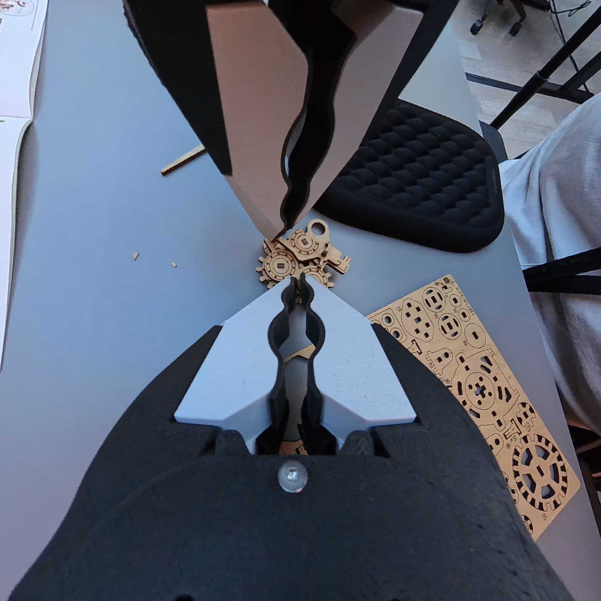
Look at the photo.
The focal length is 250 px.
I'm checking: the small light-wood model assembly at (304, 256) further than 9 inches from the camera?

No.

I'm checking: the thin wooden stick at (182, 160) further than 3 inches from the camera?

Yes.

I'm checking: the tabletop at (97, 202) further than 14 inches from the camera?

No.

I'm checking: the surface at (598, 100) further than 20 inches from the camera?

No.

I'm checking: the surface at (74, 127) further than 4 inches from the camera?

Yes.

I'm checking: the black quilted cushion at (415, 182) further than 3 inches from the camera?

Yes.

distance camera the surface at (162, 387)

3 inches.

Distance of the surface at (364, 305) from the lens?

7 inches.

